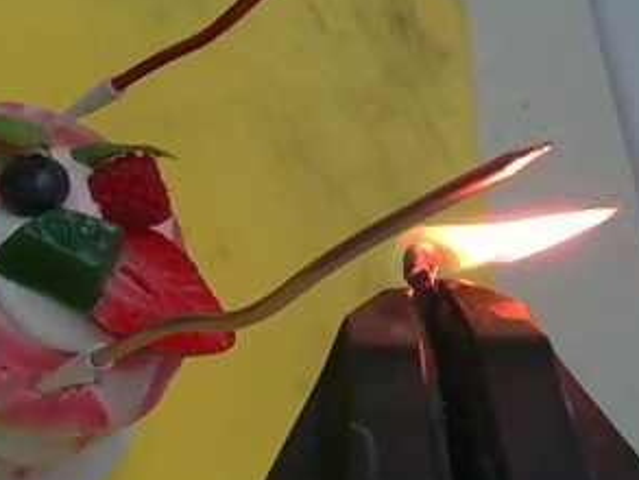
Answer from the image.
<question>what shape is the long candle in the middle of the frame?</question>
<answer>thin and wavy</answer>
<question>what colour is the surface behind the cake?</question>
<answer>mostly yellow</answer>
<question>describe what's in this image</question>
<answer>A gripper holds a burning match next to a thin wavy candle stuck in a fruit-topped cake, with a second candle behind it.</answer>
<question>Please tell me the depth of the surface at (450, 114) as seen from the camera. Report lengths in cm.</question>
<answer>50.7 centimetres</answer>
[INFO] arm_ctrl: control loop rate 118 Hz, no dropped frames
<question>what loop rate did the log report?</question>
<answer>118 Hz</answer>
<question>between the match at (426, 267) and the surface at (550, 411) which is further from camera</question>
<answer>The match at (426, 267)</answer>
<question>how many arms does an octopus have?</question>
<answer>An octopus has eight arms.</answer>
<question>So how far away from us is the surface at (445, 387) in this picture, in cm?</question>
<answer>8.1 centimetres</answer>
